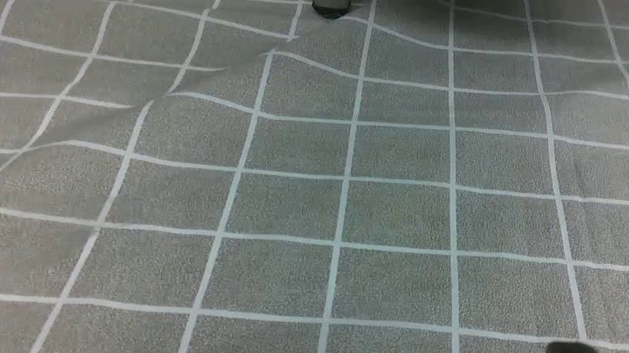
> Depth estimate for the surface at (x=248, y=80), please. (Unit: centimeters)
Estimated at 35.5 centimeters.
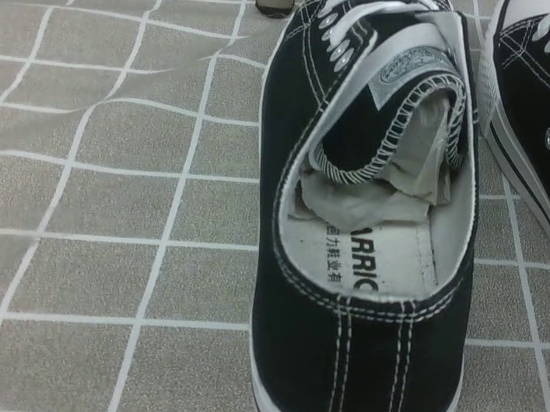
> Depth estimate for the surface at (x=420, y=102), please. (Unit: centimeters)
Estimated at 21.4 centimeters.
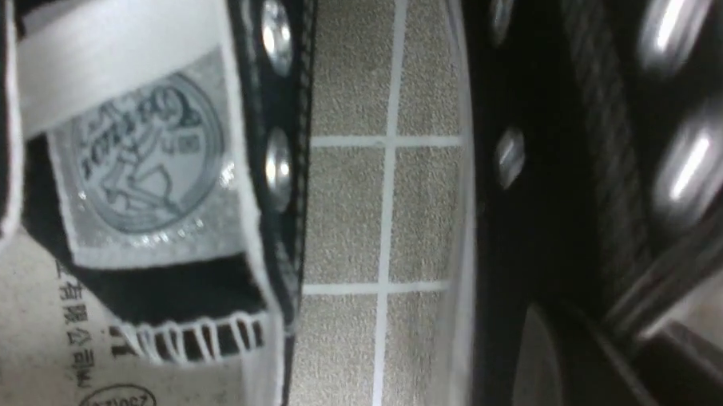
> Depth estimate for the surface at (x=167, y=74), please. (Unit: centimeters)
Estimated at 8.5 centimeters.
